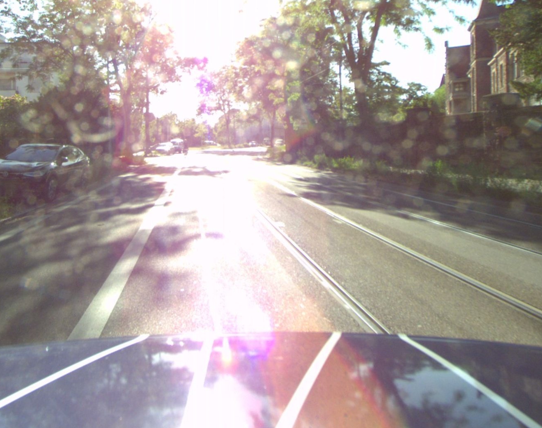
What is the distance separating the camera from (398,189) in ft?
42.5

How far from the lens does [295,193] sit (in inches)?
477

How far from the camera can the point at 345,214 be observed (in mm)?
8976

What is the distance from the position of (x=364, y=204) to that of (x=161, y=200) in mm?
5588

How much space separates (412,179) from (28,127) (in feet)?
67.5

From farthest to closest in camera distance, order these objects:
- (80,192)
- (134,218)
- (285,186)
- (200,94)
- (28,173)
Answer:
(200,94) > (285,186) > (80,192) > (28,173) > (134,218)

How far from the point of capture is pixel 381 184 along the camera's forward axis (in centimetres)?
1436

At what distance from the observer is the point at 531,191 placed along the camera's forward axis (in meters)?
9.32

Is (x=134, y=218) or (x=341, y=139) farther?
(x=341, y=139)

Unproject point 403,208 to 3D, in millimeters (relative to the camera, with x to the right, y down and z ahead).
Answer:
(3092, -216, 9862)

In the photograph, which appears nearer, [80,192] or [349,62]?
[80,192]

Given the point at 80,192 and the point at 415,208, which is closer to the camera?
the point at 415,208

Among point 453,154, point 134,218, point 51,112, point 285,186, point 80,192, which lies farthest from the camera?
point 51,112

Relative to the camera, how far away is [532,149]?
42.0 feet

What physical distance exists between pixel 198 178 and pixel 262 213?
8.11 meters

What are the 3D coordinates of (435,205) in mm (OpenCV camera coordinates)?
(3982, -307, 10291)

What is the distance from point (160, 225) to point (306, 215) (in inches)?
126

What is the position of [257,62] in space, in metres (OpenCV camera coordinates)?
(-1.17, -12.28, 29.07)

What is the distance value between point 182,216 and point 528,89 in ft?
60.7

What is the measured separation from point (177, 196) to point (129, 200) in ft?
4.63

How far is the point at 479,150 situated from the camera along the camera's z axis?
1485 centimetres

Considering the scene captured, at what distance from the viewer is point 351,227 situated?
7614 millimetres

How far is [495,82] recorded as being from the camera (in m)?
53.4
